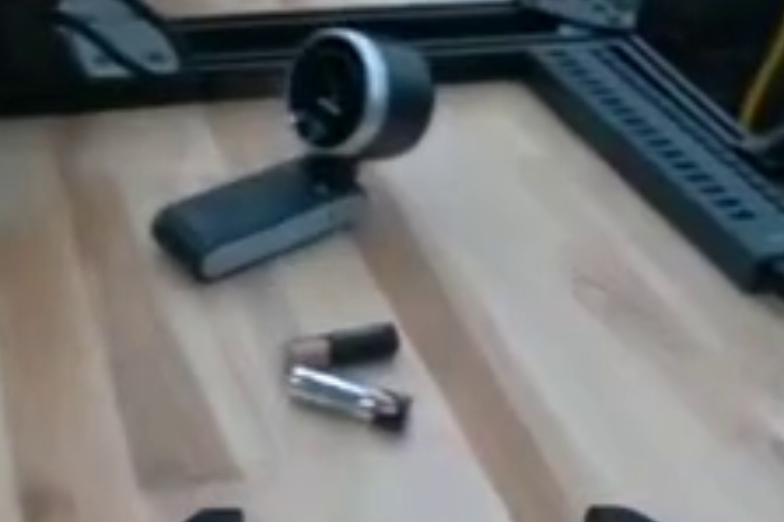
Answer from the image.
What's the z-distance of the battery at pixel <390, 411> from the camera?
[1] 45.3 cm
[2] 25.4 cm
[1] 45.3 cm
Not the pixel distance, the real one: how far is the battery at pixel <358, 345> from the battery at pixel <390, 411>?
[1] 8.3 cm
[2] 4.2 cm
[2] 4.2 cm
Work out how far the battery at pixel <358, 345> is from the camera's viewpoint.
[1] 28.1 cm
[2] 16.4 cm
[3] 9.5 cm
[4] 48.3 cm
[4] 48.3 cm
